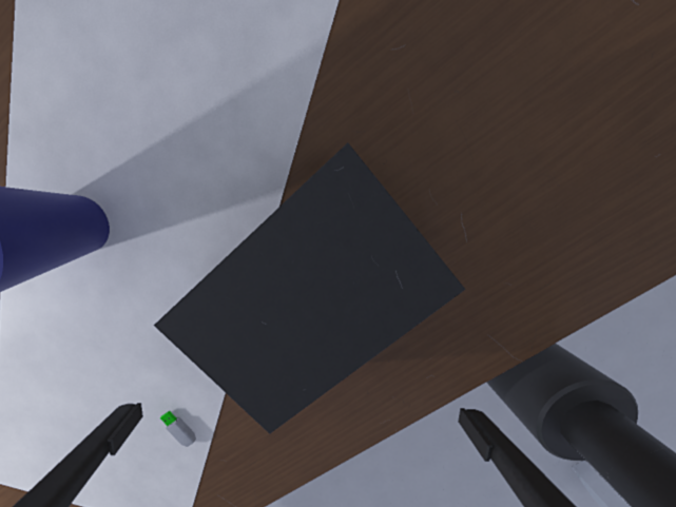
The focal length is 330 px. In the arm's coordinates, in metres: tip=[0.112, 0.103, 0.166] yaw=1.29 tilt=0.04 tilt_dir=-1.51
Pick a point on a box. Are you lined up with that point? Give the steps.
Box: at (310, 294)
Where the gripper would land: (309, 303)
Error right in the image ≈ 0.001 m
Error up in the image ≈ 0.006 m
Image right, in the arm's axes = (cos(yaw), sin(yaw)) = (cos(1.29), sin(1.29)) = (0.277, 0.961)
Image up, in the arm's axes = (-sin(yaw), cos(yaw)) = (-0.961, 0.277)
Move = error right × image right + error up × image up = 0.001 × (0.277, 0.961) + 0.006 × (-0.961, 0.277) = (-0.005, 0.003) m
New position = tip + move = (0.112, 0.103) + (-0.005, 0.003) = (0.107, 0.106) m
Distance to move = √((-0.005)² + 0.003²) = 0.006 m
Lined up (within 0.02 m)? 0.006 < 0.02, so yes
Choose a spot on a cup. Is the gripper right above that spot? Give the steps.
Cup: at (17, 230)
Where the gripper would land: (309, 303)
Error right in the image ≈ -0.171 m
Error up in the image ≈ 0.043 m
Image right, in the arm's axes = (cos(yaw), sin(yaw)) = (cos(1.29), sin(1.29)) = (0.277, 0.961)
Image up, in the arm's axes = (-sin(yaw), cos(yaw)) = (-0.961, 0.277)
Move = error right × image right + error up × image up = -0.171 × (0.277, 0.961) + 0.043 × (-0.961, 0.277) = (-0.089, -0.152) m
New position = tip + move = (0.112, 0.103) + (-0.089, -0.152) = (0.023, -0.049) m
Distance to move = √((-0.089)² + (-0.152)²) = 0.176 m
Lined up (within 0.02 m)? 0.176 ≥ 0.02, so no
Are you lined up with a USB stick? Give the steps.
USB stick: at (178, 429)
Where the gripper would land: (309, 303)
Error right in the image ≈ -0.131 m
Error up in the image ≈ -0.169 m
Image right, in the arm's axes = (cos(yaw), sin(yaw)) = (cos(1.29), sin(1.29)) = (0.277, 0.961)
Image up, in the arm's axes = (-sin(yaw), cos(yaw)) = (-0.961, 0.277)
Move = error right × image right + error up × image up = -0.131 × (0.277, 0.961) + (-0.169) × (-0.961, 0.277) = (0.126, -0.173) m
New position = tip + move = (0.112, 0.103) + (0.126, -0.173) = (0.238, -0.070) m
Distance to move = √(0.126² + (-0.173)²) = 0.214 m
Lined up (within 0.02 m)? 0.214 ≥ 0.02, so no
